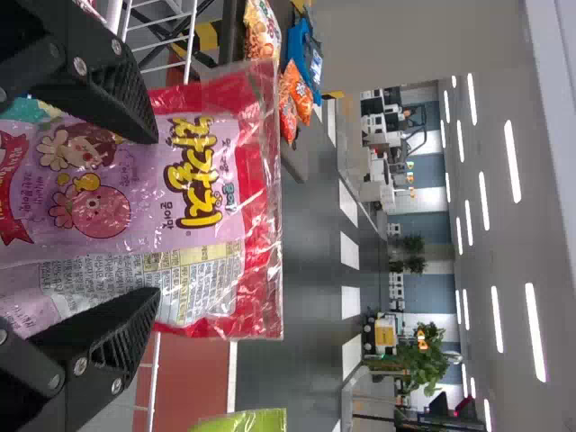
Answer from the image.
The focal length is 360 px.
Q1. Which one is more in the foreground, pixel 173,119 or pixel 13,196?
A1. pixel 13,196

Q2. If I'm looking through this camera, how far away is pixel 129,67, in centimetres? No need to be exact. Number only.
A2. 13

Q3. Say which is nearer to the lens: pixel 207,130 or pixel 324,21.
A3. pixel 207,130

